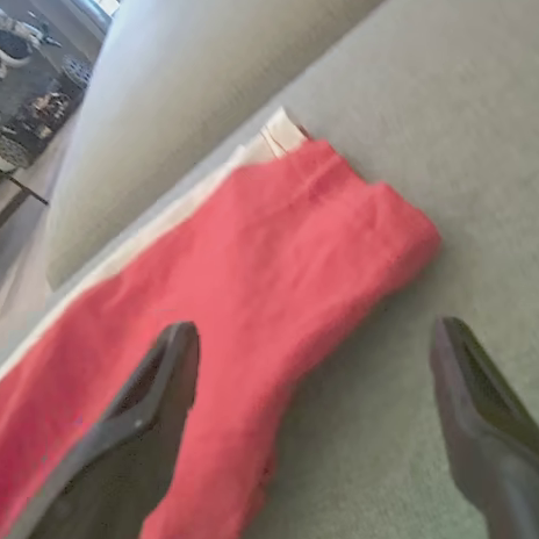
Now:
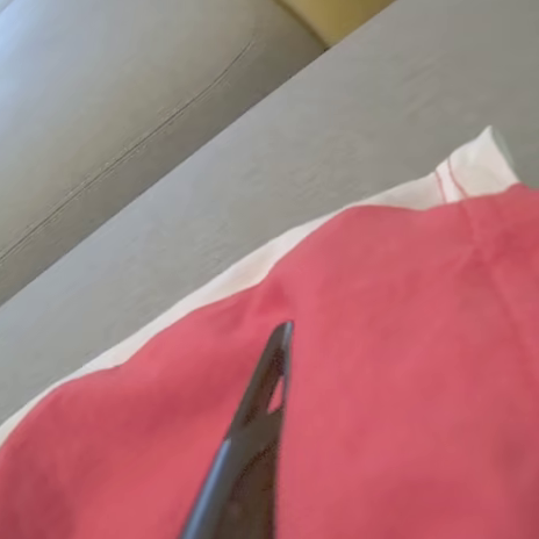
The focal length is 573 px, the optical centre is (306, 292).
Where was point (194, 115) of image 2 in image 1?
[335, 21]
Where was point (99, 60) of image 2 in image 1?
out of view
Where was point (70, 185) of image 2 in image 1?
[223, 93]
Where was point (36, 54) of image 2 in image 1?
out of view
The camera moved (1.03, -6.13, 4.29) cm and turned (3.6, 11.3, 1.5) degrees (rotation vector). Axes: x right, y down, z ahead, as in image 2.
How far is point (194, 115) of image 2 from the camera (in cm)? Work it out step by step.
In image 1: (335, 21)
Lens distortion: small
Without the rotation = (335, 21) rotated by (-3.6, -11.3, -1.5) degrees = (216, 62)
Parallax in y = 62 - 115 = -53 px
Pixels from centre = 62 - 292 = -230 px
Depth = (focal length * move down - pixels from centre * move ahead) / parallax = (573 * (-6.13) - (-230) * 4.29) / (-53) = (-3512.49 - (-986.7)) / (-53) = -2525.79 / (-53) = 47.7 cm
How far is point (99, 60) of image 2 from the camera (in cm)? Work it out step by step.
In image 1: out of view, so can't triangulate
Depth by eye ~ 56.4 cm
